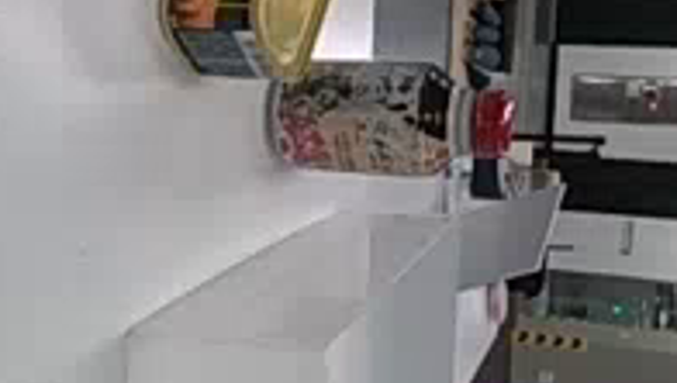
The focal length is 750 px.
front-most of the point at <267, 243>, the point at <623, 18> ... The point at <267, 243>.
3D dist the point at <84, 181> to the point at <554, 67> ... 8.14 m.
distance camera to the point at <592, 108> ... 7.78 m.
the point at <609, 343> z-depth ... 7.08 m.
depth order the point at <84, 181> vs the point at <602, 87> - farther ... The point at <602, 87>.
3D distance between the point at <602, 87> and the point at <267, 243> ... 7.91 m.
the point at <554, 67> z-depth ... 7.93 m.
